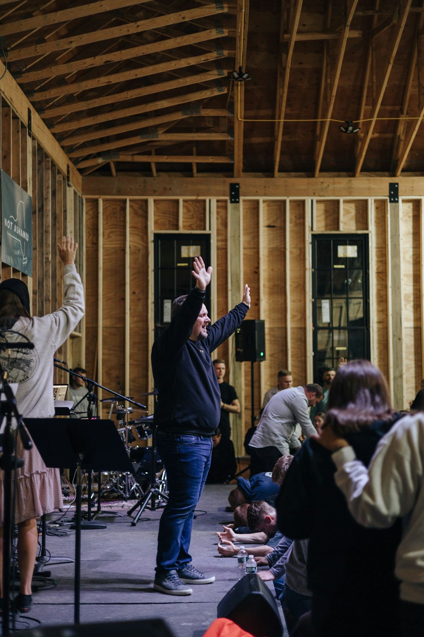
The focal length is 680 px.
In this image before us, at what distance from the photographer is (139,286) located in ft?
34.6

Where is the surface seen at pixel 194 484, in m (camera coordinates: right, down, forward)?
(-0.10, 0.97, 3.98)

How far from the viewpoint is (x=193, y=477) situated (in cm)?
397

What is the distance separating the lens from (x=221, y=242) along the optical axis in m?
10.7

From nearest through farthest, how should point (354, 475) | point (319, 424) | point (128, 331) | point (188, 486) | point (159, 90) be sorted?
point (354, 475) → point (188, 486) → point (319, 424) → point (159, 90) → point (128, 331)

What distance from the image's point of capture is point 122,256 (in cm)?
1059

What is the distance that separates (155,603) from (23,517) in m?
0.97

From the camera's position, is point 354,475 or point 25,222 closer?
point 354,475

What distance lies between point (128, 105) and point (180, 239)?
2.15 metres

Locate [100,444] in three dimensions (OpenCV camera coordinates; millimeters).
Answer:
(-504, 569, 3061)

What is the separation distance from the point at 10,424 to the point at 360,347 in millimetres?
8524

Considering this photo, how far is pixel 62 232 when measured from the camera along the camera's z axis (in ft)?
30.6

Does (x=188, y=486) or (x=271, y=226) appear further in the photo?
(x=271, y=226)

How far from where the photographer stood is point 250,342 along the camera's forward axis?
9516 millimetres

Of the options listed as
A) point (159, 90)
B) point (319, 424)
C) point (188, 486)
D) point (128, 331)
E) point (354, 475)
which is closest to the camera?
point (354, 475)

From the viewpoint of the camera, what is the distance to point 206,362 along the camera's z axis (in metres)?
4.14

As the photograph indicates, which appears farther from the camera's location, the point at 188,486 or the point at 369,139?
the point at 369,139

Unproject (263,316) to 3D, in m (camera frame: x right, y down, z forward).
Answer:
(0.79, -0.04, 10.53)

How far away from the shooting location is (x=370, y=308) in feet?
34.4

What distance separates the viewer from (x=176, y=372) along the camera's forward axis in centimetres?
399

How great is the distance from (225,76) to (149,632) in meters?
8.50

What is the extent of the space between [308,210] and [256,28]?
2.81m

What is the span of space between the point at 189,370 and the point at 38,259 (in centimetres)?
467
